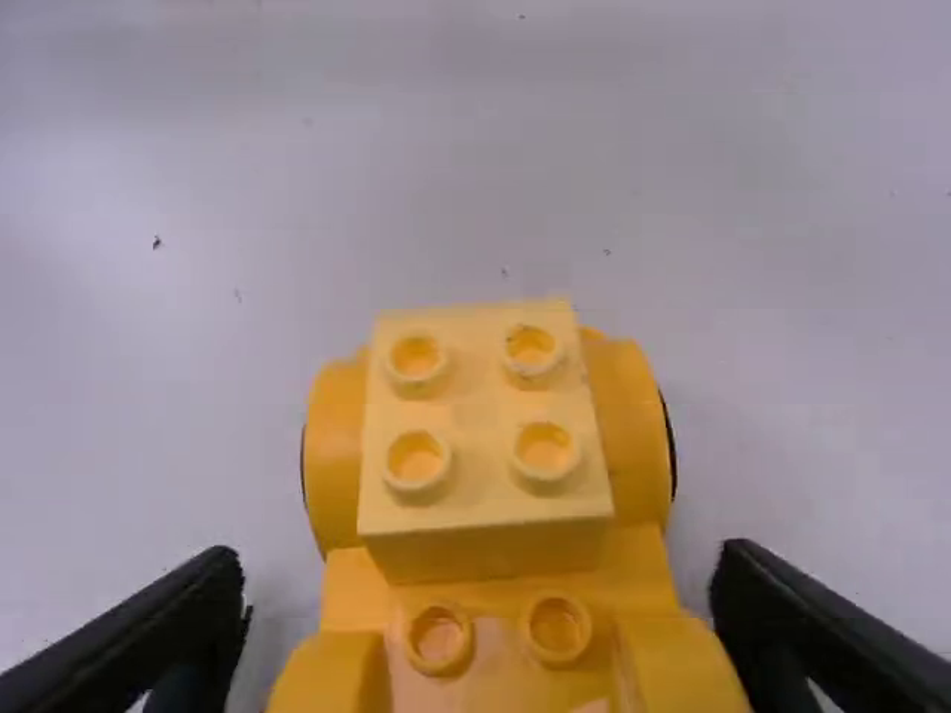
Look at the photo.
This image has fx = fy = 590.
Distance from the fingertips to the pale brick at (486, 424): 3.0 centimetres.
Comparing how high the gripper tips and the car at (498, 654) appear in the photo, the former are higher.
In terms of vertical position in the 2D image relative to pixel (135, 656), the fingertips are further up.
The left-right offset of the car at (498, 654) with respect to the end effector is 0.2 centimetres to the right.
